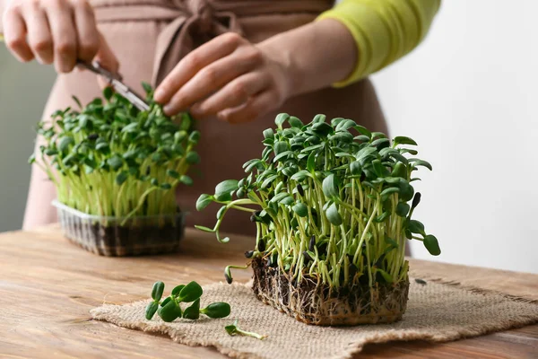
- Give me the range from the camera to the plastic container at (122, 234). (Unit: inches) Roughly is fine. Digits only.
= 38
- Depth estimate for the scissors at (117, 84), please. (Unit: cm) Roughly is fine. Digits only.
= 100
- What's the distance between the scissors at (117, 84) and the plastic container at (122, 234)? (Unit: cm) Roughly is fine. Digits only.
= 15
